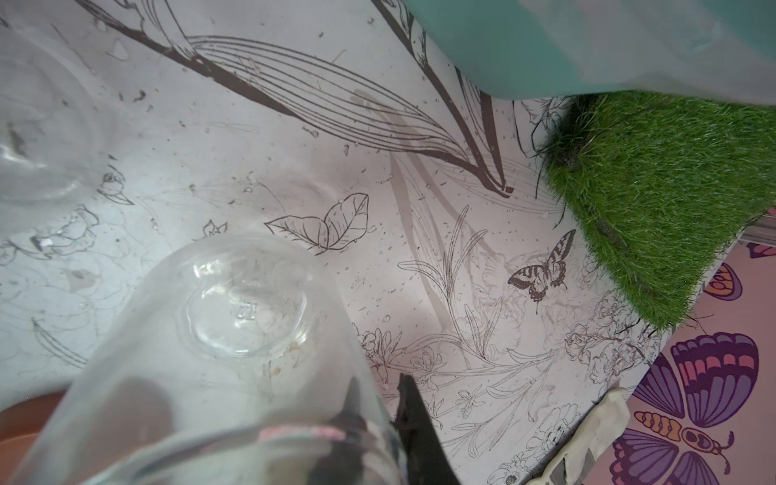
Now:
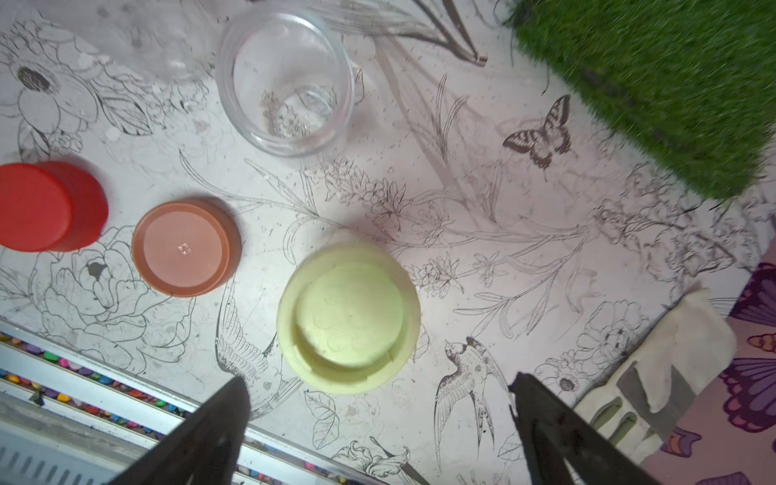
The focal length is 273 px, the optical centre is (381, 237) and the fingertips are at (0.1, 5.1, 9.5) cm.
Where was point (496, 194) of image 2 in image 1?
[491, 331]
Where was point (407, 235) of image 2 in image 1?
[393, 386]
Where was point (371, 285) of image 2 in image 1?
out of view
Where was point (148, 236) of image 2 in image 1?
out of view
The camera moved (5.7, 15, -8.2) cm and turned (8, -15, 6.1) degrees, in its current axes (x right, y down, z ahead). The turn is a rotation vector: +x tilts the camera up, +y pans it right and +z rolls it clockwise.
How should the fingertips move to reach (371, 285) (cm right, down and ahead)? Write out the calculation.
In image 1: out of view, so can't triangulate
Estimated depth ≈ 15.9 cm
Right of the camera ≈ -0.6 cm
Down from the camera ≈ 2.6 cm
Offset = (right, down, depth) − fingertips = (-0.6, 2.6, 15.9) − (0.1, 5.1, 9.5) = (-0.7, -2.5, 6.4) cm
If I closed now, would that point be between the fingertips? no
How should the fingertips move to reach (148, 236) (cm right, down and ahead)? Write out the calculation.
In image 1: out of view, so can't triangulate
Estimated depth ≈ 23.5 cm
Right of the camera = (x − centre x) × depth ÷ focal length = (148 − 381) × 23.5 ÷ 273 = -20.1 cm
Down from the camera = (y − centre y) × depth ÷ focal length = (236 − 237) × 23.5 ÷ 273 = -0.1 cm
Offset = (right, down, depth) − fingertips = (-20.1, -0.1, 23.5) − (0.1, 5.1, 9.5) = (-20.2, -5.2, 14.0) cm
If I closed now, would that point be between the fingertips? no
